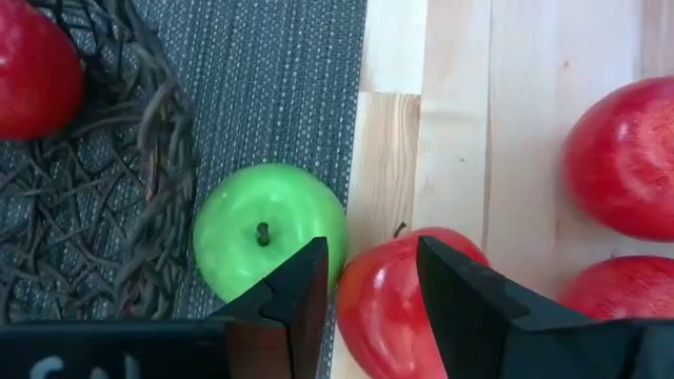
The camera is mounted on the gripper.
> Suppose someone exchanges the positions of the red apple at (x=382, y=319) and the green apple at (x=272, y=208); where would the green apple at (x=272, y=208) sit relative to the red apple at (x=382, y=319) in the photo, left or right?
right
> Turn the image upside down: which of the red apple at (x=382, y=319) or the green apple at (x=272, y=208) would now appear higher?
the red apple
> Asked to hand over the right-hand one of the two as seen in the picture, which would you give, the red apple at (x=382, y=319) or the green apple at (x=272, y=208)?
the red apple
